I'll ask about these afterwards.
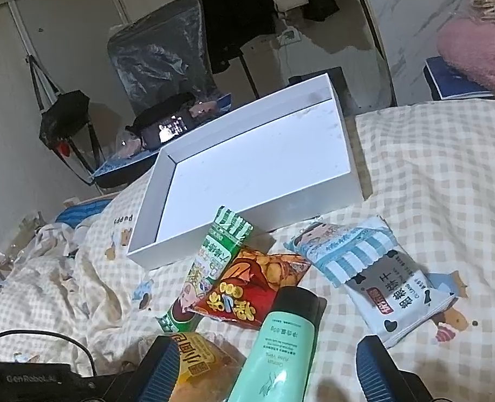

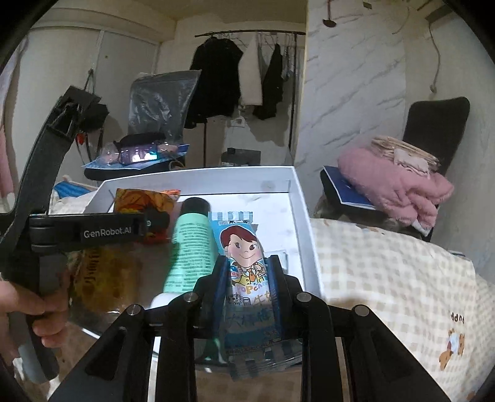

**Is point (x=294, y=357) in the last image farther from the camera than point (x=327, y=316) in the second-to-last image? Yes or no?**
no

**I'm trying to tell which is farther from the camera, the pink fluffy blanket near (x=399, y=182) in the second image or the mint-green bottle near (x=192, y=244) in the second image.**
the pink fluffy blanket

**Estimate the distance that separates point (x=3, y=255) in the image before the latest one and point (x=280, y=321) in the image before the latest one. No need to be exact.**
1.60 metres

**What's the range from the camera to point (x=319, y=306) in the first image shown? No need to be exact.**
0.22 metres

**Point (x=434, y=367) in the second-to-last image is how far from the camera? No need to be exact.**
0.15 metres

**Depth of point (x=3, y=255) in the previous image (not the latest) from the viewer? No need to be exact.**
1.27 metres

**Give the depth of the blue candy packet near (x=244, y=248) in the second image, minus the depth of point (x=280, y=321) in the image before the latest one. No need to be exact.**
-0.07 metres

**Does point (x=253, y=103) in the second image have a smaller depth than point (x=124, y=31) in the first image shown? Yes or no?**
yes

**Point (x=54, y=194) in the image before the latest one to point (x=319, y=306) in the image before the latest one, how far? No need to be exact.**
1.70 metres

